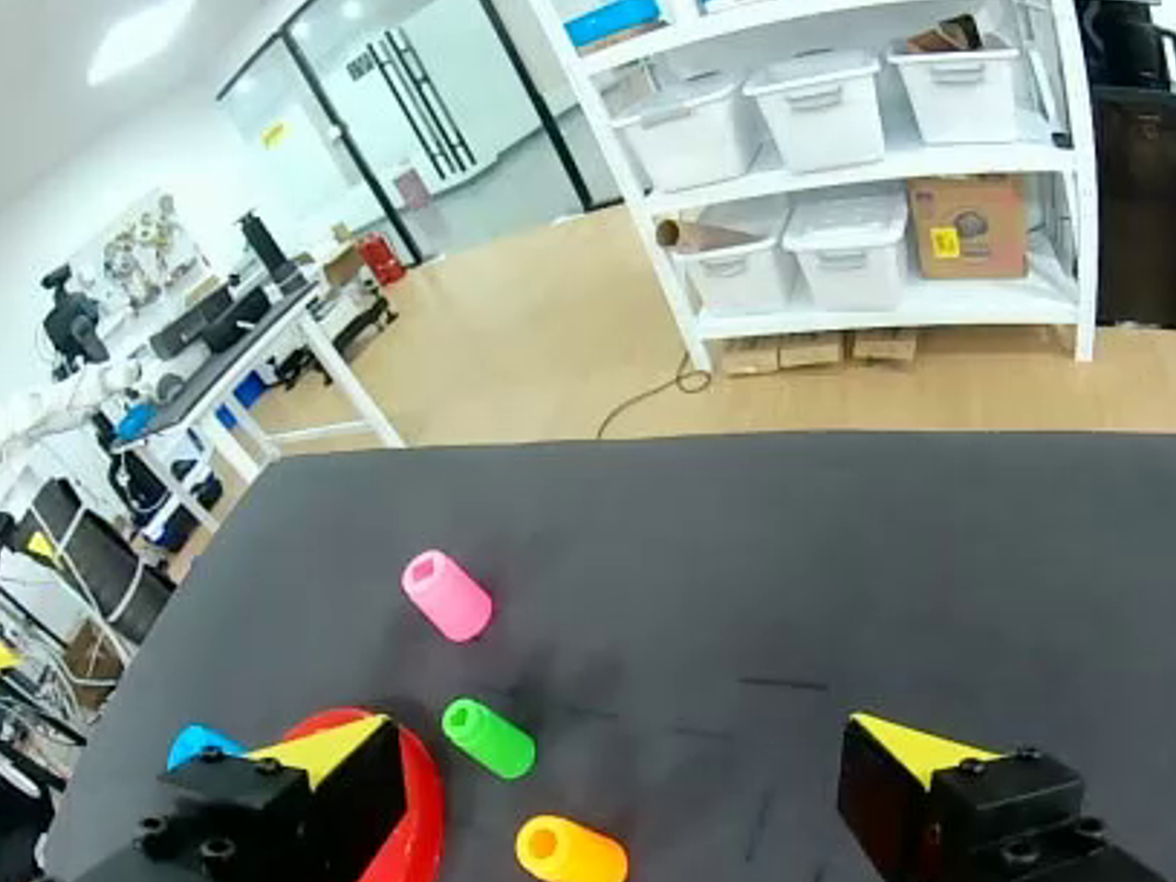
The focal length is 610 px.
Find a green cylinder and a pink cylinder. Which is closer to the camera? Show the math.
Green cylinder: at (481, 733), depth ≈ 28.6 cm
Pink cylinder: at (434, 582), depth ≈ 36.6 cm
Compare the depths: 28.6 < 36.6
Closer: green cylinder
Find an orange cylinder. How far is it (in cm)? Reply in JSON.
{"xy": [570, 857], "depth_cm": 22.4}
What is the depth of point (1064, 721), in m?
0.22
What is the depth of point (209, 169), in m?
3.12
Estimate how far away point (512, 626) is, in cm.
39.1
